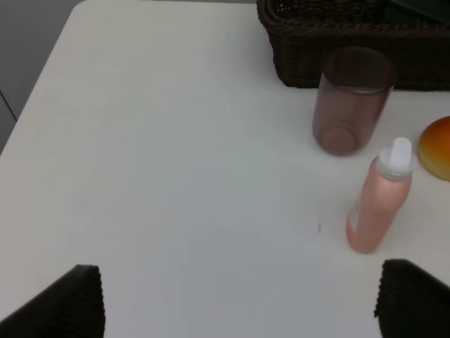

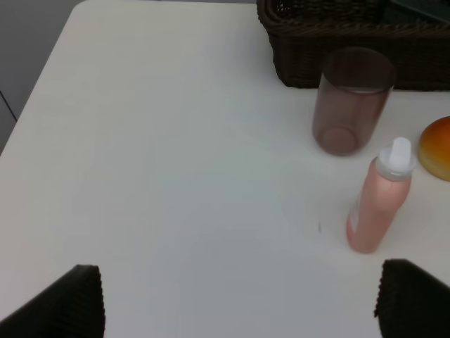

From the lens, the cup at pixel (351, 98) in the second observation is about 0.395 metres away.
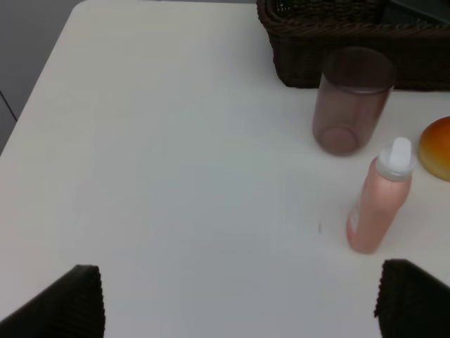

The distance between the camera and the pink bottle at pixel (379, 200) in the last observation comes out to 0.336 metres.
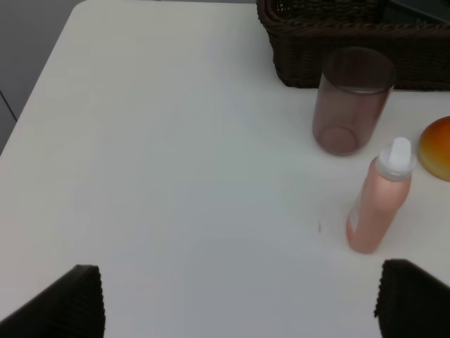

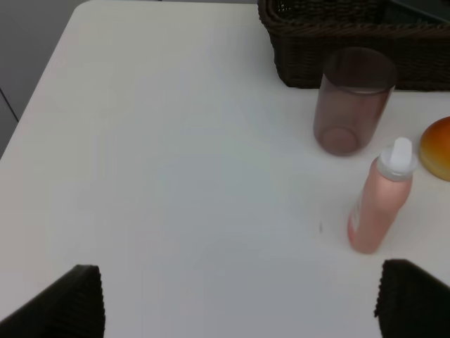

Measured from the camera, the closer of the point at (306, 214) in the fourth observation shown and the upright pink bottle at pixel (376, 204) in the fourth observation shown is the upright pink bottle at pixel (376, 204) in the fourth observation shown.
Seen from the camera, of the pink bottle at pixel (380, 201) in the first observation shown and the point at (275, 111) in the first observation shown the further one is the point at (275, 111) in the first observation shown.
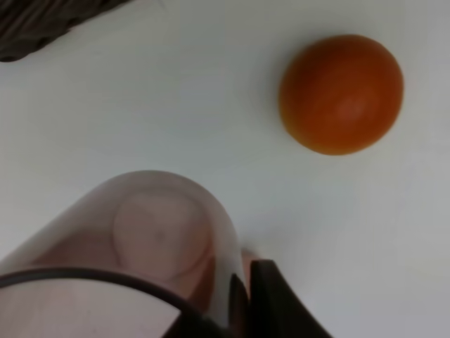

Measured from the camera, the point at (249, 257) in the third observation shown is 0.402 metres away.
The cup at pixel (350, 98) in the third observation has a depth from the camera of 0.394 metres.
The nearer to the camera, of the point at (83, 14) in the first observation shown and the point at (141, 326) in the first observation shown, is the point at (141, 326) in the first observation shown.
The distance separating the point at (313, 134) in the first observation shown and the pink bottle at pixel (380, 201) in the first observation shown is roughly 0.162 metres.
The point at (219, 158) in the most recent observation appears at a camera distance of 0.292 metres.
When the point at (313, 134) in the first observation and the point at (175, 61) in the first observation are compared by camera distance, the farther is the point at (175, 61) in the first observation.
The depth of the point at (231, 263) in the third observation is 0.398 metres.
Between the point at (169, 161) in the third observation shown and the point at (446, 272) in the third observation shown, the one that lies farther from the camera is the point at (169, 161) in the third observation shown.
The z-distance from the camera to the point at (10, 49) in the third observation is 0.768 metres.
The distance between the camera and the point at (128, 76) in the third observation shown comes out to 0.548 metres.
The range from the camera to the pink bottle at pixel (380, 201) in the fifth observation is 0.336 metres.
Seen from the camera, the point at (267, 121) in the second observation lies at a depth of 0.501 metres.
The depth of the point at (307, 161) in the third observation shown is 0.465 metres.
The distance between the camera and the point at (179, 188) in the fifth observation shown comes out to 0.449 metres.
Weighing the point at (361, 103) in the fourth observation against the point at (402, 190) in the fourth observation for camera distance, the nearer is the point at (402, 190) in the fourth observation.
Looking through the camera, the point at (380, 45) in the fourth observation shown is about 0.457 metres away.
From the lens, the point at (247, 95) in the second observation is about 0.524 metres away.
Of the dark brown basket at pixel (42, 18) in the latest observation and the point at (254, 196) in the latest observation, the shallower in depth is the dark brown basket at pixel (42, 18) in the latest observation.
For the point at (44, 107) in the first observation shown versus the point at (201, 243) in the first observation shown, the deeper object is the point at (44, 107) in the first observation shown.
